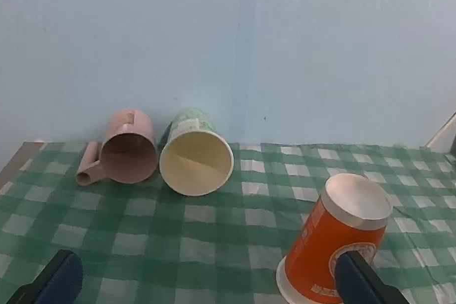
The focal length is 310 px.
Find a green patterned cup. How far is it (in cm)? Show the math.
Position in the image: (196, 161)
Edge pixels: (162, 177), (219, 135)
Size in the image = √((219 - 162)² + (177 - 135)²) = 71 px
Real size ≈ 8.4 cm
Depth = focal length · real size / size in the image = 310 · 8.4 / 71 = 36.7 cm
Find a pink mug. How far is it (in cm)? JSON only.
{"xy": [127, 156], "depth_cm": 40.4}
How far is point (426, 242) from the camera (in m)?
0.311
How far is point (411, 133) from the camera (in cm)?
51.0
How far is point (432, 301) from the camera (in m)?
0.234
